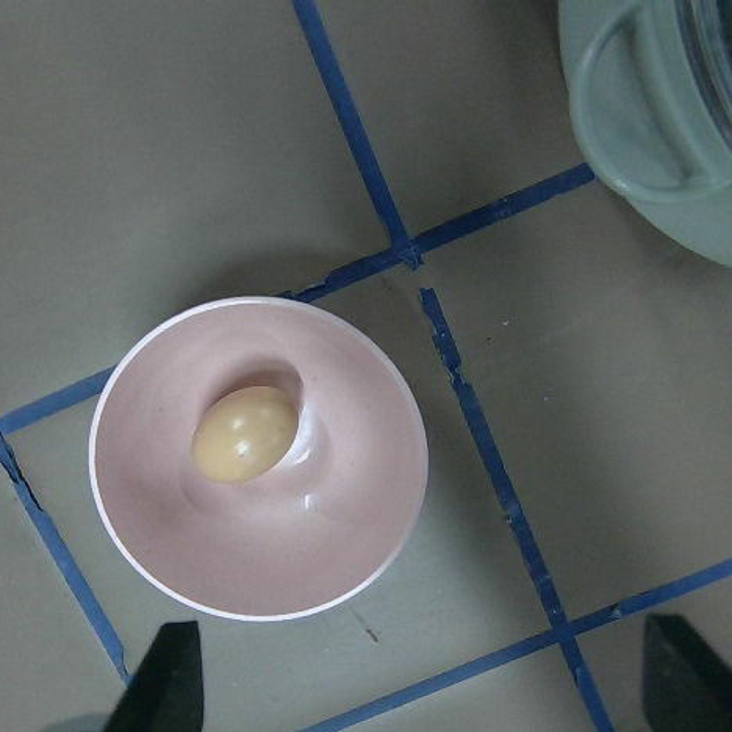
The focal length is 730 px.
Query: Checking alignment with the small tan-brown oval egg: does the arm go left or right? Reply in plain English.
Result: The small tan-brown oval egg lies to the gripper's left.
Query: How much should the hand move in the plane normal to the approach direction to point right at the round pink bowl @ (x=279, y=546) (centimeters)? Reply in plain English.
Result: The in-plane displacement from the gripper axis to the round pink bowl @ (x=279, y=546) amounts to 5.7 centimeters left and 5.5 centimeters down.
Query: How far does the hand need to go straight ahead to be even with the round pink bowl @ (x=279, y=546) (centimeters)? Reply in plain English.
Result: Along the gripper's pointing direction, the round pink bowl lies ahead of the fingertips by 21.4 centimeters.
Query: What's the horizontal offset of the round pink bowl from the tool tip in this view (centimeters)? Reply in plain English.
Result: The side-to-side move that centers the gripper on the round pink bowl is 5.7 centimeters left.
